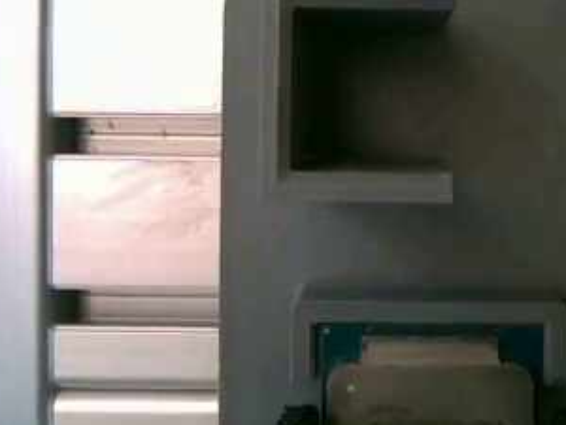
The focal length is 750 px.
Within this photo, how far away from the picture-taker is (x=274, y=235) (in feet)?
0.557

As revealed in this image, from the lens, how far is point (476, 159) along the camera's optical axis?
162 millimetres

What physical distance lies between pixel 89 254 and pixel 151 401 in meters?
0.037

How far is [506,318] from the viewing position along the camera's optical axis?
154 mm

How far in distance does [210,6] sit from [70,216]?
5.8 centimetres

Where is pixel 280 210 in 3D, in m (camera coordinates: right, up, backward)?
(0.000, 0.001, -0.169)

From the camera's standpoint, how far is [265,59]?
127mm

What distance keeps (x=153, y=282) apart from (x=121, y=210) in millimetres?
18

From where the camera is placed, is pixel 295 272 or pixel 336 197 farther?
pixel 295 272

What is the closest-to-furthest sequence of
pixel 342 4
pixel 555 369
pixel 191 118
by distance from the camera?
pixel 342 4 → pixel 555 369 → pixel 191 118

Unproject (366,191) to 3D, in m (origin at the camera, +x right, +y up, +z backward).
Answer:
(0.014, 0.004, -0.128)

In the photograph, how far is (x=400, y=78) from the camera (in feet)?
0.532

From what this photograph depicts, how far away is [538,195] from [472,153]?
0.057ft

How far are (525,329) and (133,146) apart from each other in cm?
9.8

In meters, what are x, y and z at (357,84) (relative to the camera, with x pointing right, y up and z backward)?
(0.017, 0.028, -0.163)

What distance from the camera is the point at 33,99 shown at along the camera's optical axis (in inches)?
7.05

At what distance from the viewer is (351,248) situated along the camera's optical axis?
0.552ft

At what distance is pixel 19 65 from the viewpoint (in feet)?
0.585

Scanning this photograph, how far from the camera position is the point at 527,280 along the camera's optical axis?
165 millimetres

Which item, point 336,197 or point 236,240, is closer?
point 336,197

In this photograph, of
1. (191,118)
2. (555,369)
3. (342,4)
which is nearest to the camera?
(342,4)

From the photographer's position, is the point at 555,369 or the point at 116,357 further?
the point at 116,357

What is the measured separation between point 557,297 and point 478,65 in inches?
2.16
